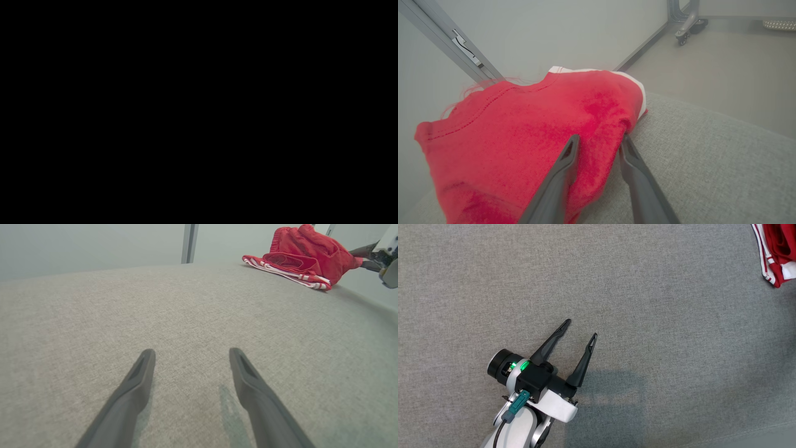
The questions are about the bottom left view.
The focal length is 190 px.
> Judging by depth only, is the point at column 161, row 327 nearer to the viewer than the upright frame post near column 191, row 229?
yes
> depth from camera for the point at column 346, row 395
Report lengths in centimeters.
13.7 centimeters.
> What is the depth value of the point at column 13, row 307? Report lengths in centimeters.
It's 15.6 centimeters away.
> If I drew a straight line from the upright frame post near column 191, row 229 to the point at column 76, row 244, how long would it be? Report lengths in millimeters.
About 387 millimeters.
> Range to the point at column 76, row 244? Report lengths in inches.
I'd estimate 18.9 inches.
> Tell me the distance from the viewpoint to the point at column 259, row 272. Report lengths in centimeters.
Around 38.1 centimeters.
